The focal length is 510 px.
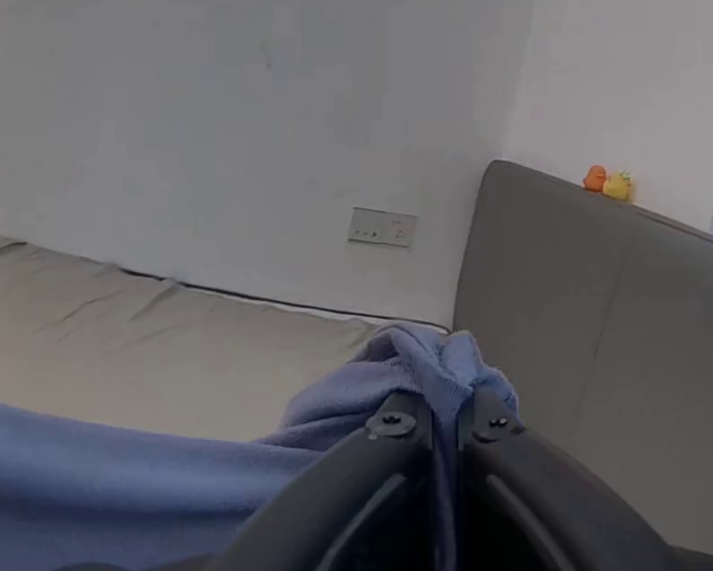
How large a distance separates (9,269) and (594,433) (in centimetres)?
136.6

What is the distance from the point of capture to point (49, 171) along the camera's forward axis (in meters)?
1.274

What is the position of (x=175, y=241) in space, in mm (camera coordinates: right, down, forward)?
(-502, -106, 1365)

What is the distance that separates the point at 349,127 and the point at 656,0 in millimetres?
823

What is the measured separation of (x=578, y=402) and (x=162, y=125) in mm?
1166

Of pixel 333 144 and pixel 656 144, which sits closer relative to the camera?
pixel 656 144

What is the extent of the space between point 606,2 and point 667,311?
680mm

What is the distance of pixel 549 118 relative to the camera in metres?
1.062

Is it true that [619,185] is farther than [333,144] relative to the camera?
No

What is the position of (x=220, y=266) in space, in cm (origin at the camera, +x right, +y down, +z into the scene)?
(-37.9, -4.4, 139.7)

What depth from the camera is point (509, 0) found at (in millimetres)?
1186

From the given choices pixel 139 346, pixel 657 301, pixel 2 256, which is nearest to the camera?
pixel 657 301

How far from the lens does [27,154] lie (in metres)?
1.251

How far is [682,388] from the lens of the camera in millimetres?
506

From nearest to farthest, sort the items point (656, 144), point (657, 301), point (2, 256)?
point (657, 301)
point (656, 144)
point (2, 256)

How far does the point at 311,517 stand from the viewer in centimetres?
7.3

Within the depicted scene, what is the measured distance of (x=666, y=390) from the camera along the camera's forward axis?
532 millimetres

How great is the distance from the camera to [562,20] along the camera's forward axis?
1.018 metres

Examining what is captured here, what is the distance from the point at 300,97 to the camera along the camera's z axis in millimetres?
1254

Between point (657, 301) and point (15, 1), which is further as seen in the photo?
point (15, 1)

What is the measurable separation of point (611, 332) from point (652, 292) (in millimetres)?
103

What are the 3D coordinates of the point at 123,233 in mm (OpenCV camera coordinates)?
(-656, -118, 1347)

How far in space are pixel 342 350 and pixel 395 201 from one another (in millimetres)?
428
